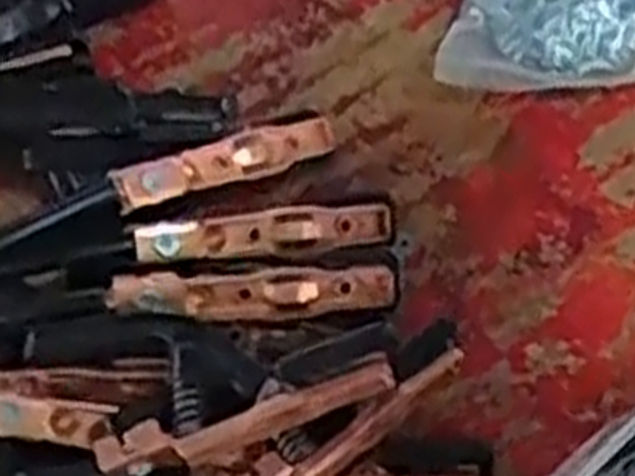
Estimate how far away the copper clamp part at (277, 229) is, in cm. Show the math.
Endpoints: (133, 244), (392, 221)
Actual size ≈ 9.6 cm
Apparent size = sqrt((392 - 133)^2 + (244 - 221)^2) = 260 px
Focal length ≈ 1270 px
Depth = focal length * actual size / apparent size = 1270 * 9.6 / 260 = 46.9 cm
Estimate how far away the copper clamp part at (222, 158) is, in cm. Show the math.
Endpoints: (114, 190), (333, 132)
Actual size ≈ 8.7 cm
Apparent size = sqrt((333 - 114)^2 + (190 - 132)^2) = 227 px
Depth = focal length * actual size / apparent size = 1270 * 8.7 / 227 = 48.7 cm
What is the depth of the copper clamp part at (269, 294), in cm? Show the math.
Endpoints: (106, 303), (398, 290)
Actual size ≈ 10.2 cm
Apparent size = sqrt((398 - 106)^2 + (303 - 290)^2) = 292 px
Depth = focal length * actual size / apparent size = 1270 * 10.2 / 292 = 44.4 cm
